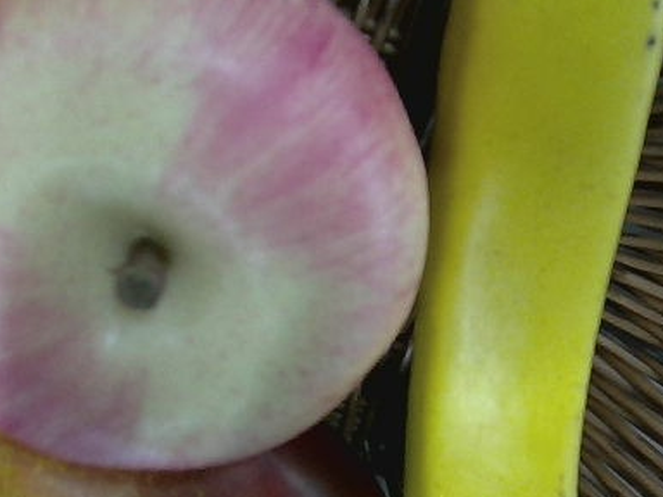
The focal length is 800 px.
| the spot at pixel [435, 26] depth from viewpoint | 6.5 inches |
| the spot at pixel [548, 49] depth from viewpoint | 5.1 inches |
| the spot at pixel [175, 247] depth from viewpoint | 4.3 inches |
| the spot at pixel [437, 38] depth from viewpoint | 6.5 inches |
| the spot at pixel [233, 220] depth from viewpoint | 4.2 inches |
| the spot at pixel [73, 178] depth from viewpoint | 4.1 inches |
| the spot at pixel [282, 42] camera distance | 4.1 inches |
